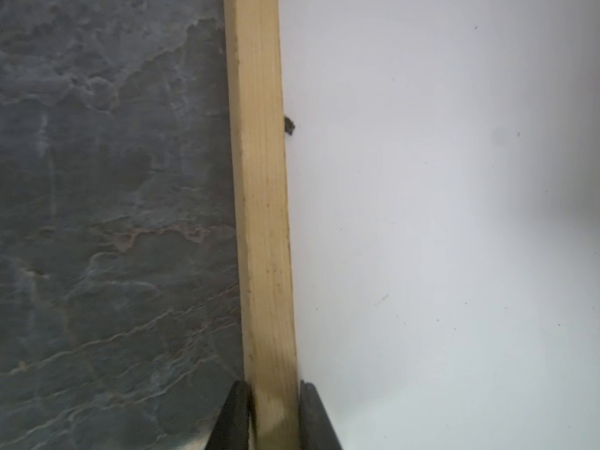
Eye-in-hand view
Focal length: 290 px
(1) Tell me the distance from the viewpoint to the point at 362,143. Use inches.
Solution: I'd estimate 4.6 in.
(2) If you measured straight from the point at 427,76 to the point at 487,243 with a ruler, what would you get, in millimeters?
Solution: They're about 72 mm apart.
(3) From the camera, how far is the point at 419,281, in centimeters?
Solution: Around 12.5 cm.
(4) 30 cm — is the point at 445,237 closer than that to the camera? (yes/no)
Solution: Yes
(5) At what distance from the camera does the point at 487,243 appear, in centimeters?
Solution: Maybe 13.6 cm.
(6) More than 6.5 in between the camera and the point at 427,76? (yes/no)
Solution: No
